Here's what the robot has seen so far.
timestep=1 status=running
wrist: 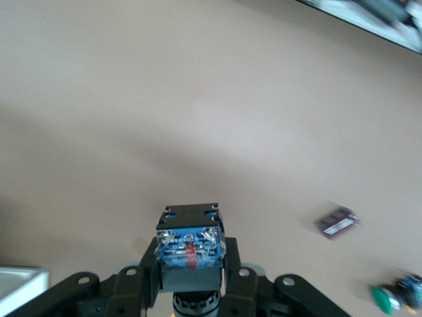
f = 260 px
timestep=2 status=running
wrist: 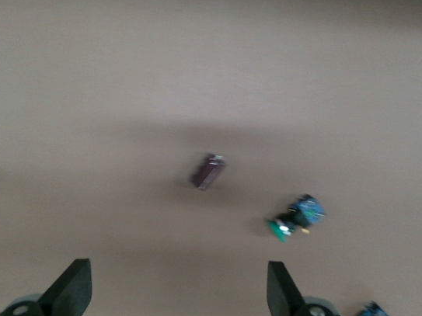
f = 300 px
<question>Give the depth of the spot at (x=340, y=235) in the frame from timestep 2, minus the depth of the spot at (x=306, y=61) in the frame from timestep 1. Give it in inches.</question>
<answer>3.4 inches.</answer>
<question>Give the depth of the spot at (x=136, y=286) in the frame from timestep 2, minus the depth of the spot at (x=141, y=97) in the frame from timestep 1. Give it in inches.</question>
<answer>3.3 inches.</answer>
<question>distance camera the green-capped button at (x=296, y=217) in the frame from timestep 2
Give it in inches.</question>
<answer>Approximately 17.8 inches.</answer>
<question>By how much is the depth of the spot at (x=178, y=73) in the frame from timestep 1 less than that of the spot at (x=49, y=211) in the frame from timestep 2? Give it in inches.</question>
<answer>2.7 inches.</answer>
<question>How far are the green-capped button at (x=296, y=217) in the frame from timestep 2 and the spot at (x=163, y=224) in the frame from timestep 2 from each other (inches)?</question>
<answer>Approximately 8.1 inches.</answer>
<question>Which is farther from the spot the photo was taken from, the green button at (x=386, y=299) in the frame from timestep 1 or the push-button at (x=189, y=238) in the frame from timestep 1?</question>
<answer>The green button.</answer>
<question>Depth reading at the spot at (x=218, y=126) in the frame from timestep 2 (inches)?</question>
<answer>Approximately 17.8 inches.</answer>
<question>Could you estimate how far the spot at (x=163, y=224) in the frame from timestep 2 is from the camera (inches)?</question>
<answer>Approximately 18.7 inches.</answer>
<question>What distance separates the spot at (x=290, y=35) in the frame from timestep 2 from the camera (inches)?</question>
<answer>Approximately 17.0 inches.</answer>
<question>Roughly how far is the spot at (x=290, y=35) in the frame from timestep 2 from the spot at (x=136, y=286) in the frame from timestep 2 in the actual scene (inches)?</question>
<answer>Approximately 18.1 inches.</answer>
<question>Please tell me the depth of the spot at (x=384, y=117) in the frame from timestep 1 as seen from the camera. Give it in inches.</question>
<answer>Approximately 15.5 inches.</answer>
